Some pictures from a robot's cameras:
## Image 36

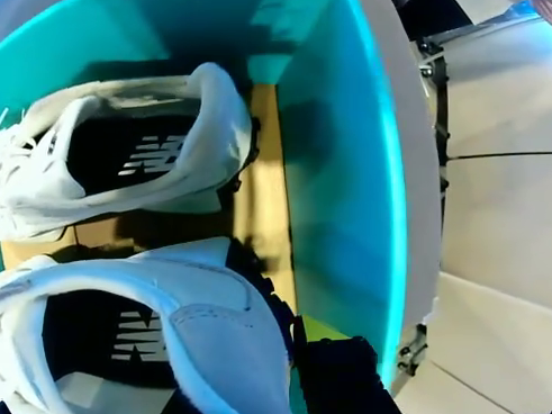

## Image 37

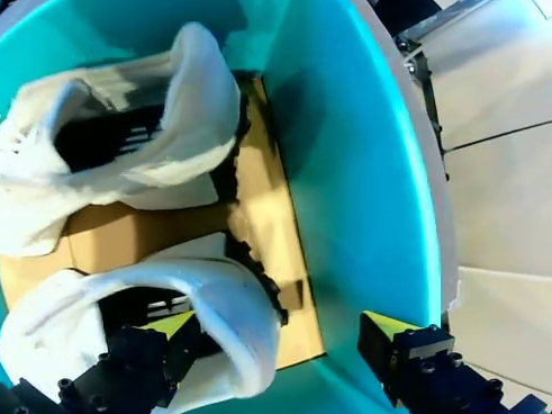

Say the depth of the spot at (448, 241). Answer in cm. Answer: roughly 26.5 centimeters
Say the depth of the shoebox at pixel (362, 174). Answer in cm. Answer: roughly 10.7 centimeters
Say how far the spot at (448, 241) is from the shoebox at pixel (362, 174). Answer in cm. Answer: roughly 26.0 centimeters
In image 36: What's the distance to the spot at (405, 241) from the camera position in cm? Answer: roughly 9.3 centimeters
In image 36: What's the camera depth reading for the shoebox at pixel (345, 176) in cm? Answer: roughly 12.3 centimeters
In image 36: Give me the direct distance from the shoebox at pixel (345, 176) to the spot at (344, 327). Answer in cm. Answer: roughly 9.6 centimeters
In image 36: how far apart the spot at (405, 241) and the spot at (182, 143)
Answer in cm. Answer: roughly 15.0 centimeters
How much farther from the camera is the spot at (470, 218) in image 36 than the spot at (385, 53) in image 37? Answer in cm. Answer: 69.9 centimeters
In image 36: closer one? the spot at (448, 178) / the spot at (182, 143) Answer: the spot at (182, 143)
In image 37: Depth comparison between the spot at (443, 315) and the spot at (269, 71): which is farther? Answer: the spot at (443, 315)
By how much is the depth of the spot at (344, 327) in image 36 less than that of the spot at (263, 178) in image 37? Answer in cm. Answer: 6.7 centimeters
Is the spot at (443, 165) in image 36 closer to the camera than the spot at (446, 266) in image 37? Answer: no
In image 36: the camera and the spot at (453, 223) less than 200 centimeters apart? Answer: yes
